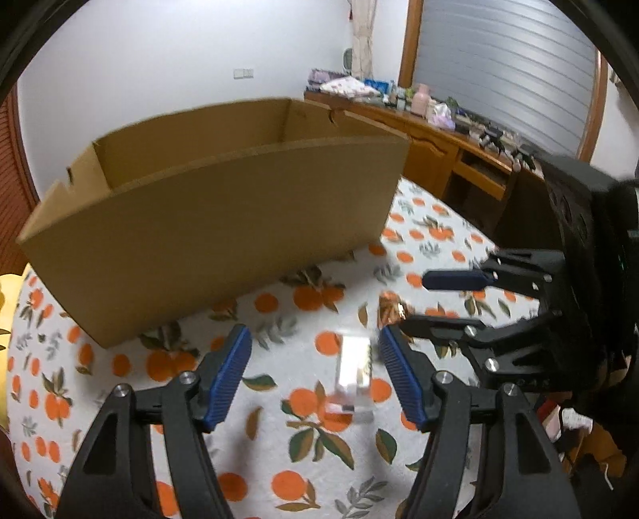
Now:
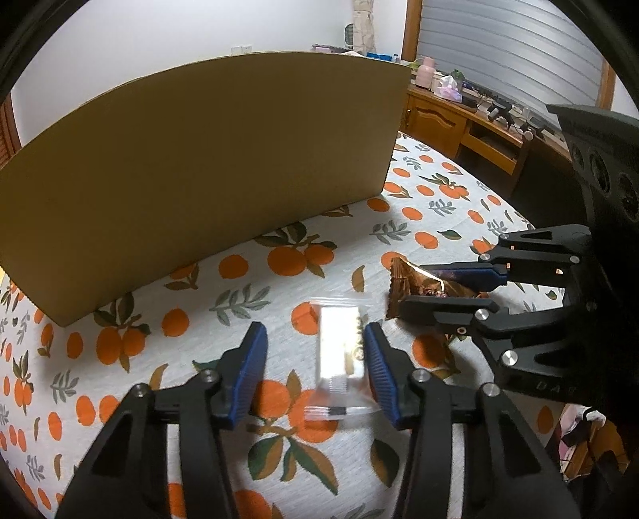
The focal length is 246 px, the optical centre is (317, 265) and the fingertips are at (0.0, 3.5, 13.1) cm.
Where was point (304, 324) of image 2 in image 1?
[325, 348]
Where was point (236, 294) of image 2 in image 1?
[271, 325]
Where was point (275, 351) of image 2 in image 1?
[305, 367]
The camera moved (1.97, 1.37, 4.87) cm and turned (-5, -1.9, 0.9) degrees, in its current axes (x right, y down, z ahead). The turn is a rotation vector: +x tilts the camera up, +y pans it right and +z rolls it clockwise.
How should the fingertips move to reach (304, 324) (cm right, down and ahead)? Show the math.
In image 1: (325, 348)
Lens distortion: small
Without the rotation = (325, 348) rotated by (5, 1.9, -0.9) degrees = (334, 325)
Disparity in x = 334 - 304 = 30 px
Pixels from centre = 334 - 317 = 17 px
Depth = (focal length · move right - pixels from centre · move ahead) / disparity = (246 · 1.97 - 17 · 4.87) / 30 = (484.62 - 82.79) / 30 = 401.83 / 30 = 13.4 cm
Right of the camera = (x - centre x) · depth / focal length = (304 - 317) · 13.4 / 246 = -0.7 cm
Down from the camera = (y - centre y) · depth / focal length = (324 - 265) · 13.4 / 246 = 3.2 cm
Offset = (right, down, depth) - fingertips = (-0.7, 3.2, 13.4) - (0.0, 3.5, 13.1) = (-0.7, -0.3, 0.3) cm
Would closing now pinch that exact spot? yes
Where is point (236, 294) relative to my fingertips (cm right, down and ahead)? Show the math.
In image 1: (271, 325)
Lens distortion: small
Without the rotation = (271, 325) rotated by (5, 1.9, -0.9) degrees = (281, 303)
Disparity in x = 281 - 236 = 45 px
Pixels from centre = 281 - 317 = -36 px
Depth = (focal length · move right - pixels from centre · move ahead) / disparity = (246 · 1.97 - (-36) · 4.87) / 45 = (484.62 - (-175.32)) / 45 = 659.94 / 45 = 14.7 cm
Right of the camera ≈ -5.1 cm
Down from the camera ≈ 1.8 cm
Offset = (right, down, depth) - fingertips = (-5.1, 1.8, 14.7) - (0.0, 3.5, 13.1) = (-5.1, -1.7, 1.6) cm
Would closing now pinch that exact spot? no
